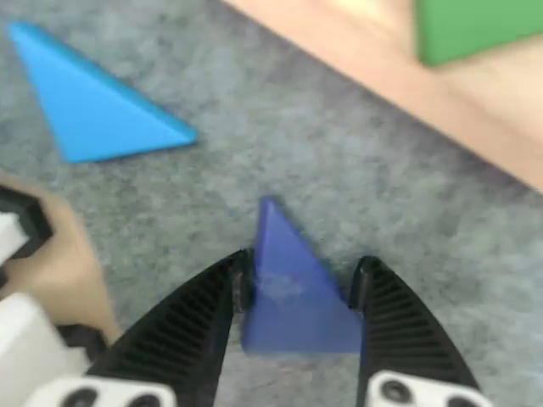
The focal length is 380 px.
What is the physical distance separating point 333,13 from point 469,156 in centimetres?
5.5

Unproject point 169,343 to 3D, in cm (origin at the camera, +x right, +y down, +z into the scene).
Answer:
(-2.2, 3.3, 8.9)

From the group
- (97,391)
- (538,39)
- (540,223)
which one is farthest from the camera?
(540,223)

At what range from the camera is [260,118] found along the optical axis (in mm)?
106

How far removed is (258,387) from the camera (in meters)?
0.156

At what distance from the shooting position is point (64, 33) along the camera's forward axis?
0.097m

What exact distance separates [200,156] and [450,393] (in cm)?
8.3

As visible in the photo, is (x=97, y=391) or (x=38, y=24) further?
(x=38, y=24)

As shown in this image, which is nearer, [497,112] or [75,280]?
[497,112]

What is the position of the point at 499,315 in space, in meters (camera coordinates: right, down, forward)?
(0.083, 0.042, 0.139)

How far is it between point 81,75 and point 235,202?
54 mm

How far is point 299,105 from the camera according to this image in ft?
0.342

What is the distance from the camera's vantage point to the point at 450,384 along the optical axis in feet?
0.253

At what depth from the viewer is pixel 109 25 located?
0.095 metres

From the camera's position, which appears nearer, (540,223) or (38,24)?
(38,24)

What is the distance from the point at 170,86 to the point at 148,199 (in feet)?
0.121

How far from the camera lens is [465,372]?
80 millimetres

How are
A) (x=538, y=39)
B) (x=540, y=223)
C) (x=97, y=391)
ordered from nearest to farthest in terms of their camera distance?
(x=97, y=391)
(x=538, y=39)
(x=540, y=223)

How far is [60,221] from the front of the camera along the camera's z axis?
12.5 cm

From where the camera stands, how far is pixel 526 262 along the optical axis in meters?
0.127

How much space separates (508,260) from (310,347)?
73 mm

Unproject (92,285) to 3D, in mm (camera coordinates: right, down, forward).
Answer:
(-62, 31, 138)

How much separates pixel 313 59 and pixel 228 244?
6.3cm
